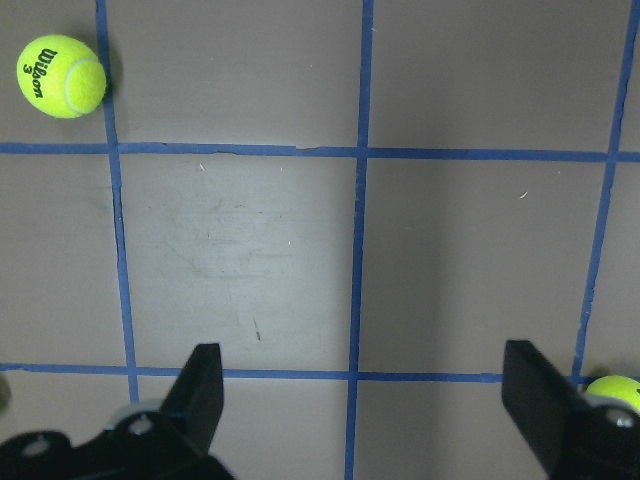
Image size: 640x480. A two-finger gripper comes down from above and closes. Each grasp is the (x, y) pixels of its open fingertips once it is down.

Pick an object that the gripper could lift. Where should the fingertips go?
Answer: [[65, 130], [67, 23]]

